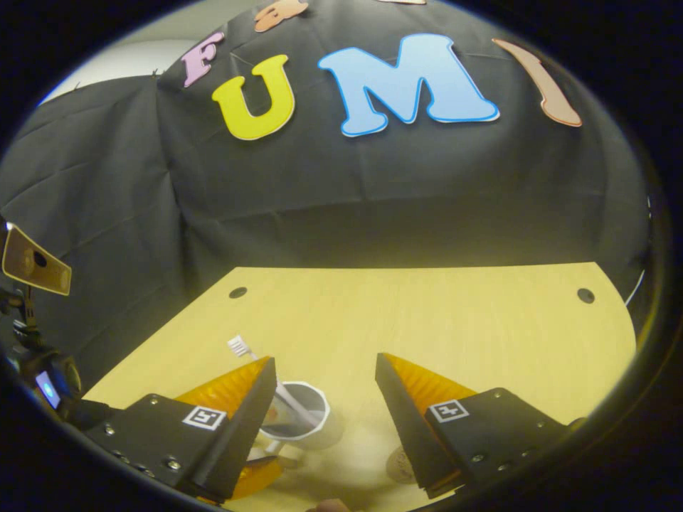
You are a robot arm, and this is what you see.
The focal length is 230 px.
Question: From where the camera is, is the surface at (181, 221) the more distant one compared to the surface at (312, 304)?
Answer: yes

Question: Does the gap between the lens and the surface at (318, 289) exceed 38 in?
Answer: no

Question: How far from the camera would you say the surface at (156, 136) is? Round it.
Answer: about 24 in

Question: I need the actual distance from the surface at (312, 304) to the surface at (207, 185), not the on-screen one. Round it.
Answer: about 25 in

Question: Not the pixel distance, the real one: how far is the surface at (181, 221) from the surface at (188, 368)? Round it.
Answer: about 30 in

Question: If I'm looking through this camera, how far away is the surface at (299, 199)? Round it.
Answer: about 25 in

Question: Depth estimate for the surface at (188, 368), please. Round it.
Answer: about 12 in

